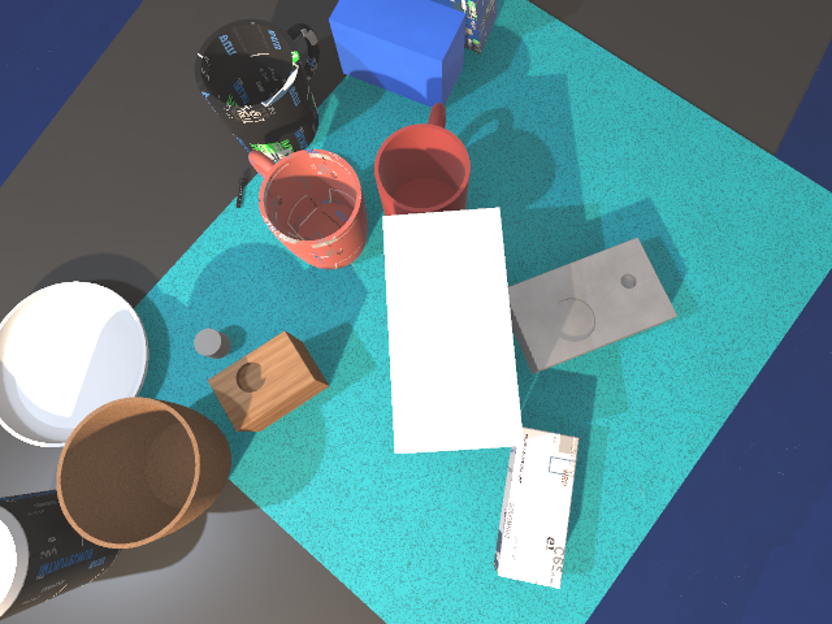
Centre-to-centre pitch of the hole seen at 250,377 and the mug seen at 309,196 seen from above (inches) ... 5.3 inches
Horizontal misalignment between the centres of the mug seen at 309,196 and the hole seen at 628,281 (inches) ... 9.6 inches
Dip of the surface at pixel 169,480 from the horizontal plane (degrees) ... 0 deg
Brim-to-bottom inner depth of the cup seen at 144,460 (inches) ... 3.3 inches
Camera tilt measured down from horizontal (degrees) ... 77 deg
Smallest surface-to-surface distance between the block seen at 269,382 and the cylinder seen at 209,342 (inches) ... 1.0 inches
